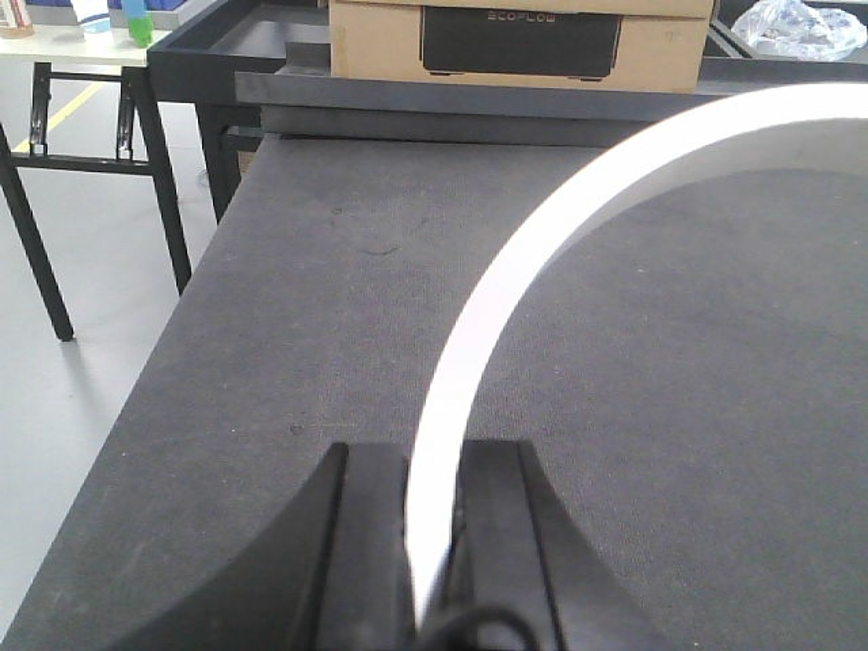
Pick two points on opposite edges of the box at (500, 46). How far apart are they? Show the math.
Physical size ≈ 46.2 cm
Edge pixels: (331, 46), (703, 46)
Size in pixels = 703 - 331 = 372 px
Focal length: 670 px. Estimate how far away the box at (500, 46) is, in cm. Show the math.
Distance from the camera = focal length · physical size / size in pixels = 670 · 46.2 / 372 = 83.2 cm
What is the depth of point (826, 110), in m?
0.110
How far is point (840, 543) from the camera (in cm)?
40.0
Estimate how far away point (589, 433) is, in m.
0.472
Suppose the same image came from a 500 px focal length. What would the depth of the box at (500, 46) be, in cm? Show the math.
Distance from the camera = focal length · physical size / size in pixels = 500 · 46.2 / 372 = 62.1 cm
